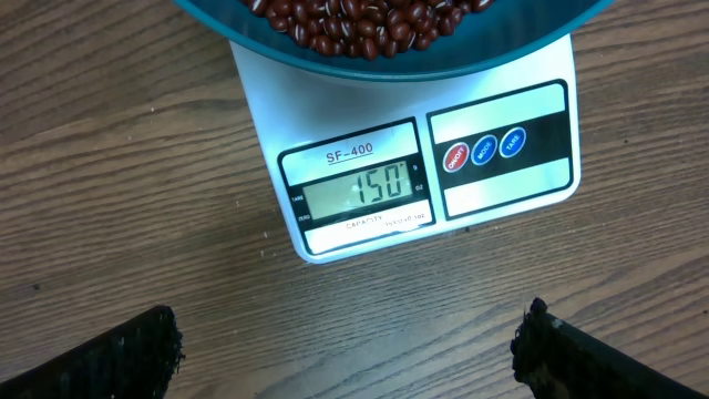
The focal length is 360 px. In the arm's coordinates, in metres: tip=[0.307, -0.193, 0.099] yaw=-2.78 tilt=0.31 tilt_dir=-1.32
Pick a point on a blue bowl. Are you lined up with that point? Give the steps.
Blue bowl: pixel (535, 18)
Spot straight below the gripper: (348, 239)
Offset right in the image ≈ 0.054 m
Offset up in the image ≈ 0.086 m
Image right, in the arm's axes = (cos(yaw), sin(yaw)) = (cos(-2.78), sin(-2.78)) = (-0.935, -0.354)
Image up, in the arm's axes = (-sin(yaw), cos(yaw)) = (0.354, -0.935)
Move = offset right × image right + offset up × image up = 0.054 × (-0.935, -0.354) + 0.086 × (0.354, -0.935) = (-0.020, -0.100) m
Goal = tip + move = (0.307, -0.193) + (-0.020, -0.100) = (0.287, -0.293) m
Distance to move = √((-0.020)² + (-0.100)²) = 0.102 m
Lined up (within 0.02 m)? 0.102 ≥ 0.02, so no
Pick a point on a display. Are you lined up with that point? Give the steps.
Display: pixel (380, 184)
Spot straight below the gripper: (348, 239)
Offset right in the image ≈ 0.016 m
Offset up in the image ≈ 0.029 m
Image right, in the arm's axes = (cos(yaw), sin(yaw)) = (cos(-2.78), sin(-2.78)) = (-0.935, -0.354)
Image up, in the arm's axes = (-sin(yaw), cos(yaw)) = (0.354, -0.935)
Move = offset right × image right + offset up × image up = 0.016 × (-0.935, -0.354) + 0.029 × (0.354, -0.935) = (-0.005, -0.033) m
Goal = tip + move = (0.307, -0.193) + (-0.005, -0.033) = (0.302, -0.226) m
Distance to move = √((-0.005)² + (-0.033)²) = 0.033 m
Lined up (within 0.02 m)? 0.033 ≥ 0.02, so no
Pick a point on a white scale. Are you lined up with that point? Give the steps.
White scale: pixel (404, 161)
Spot straight below the gripper: (348, 239)
Offset right in the image ≈ 0.028 m
Offset up in the image ≈ 0.041 m
Image right, in the arm's axes = (cos(yaw), sin(yaw)) = (cos(-2.78), sin(-2.78)) = (-0.935, -0.354)
Image up, in the arm's axes = (-sin(yaw), cos(yaw)) = (0.354, -0.935)
Move = offset right × image right + offset up × image up = 0.028 × (-0.935, -0.354) + 0.041 × (0.354, -0.935) = (-0.012, -0.048) m
Goal = tip + move = (0.307, -0.193) + (-0.012, -0.048) = (0.295, -0.241) m
Distance to move = √((-0.012)² + (-0.048)²) = 0.049 m
Lined up (within 0.02 m)? 0.049 ≥ 0.02, so no
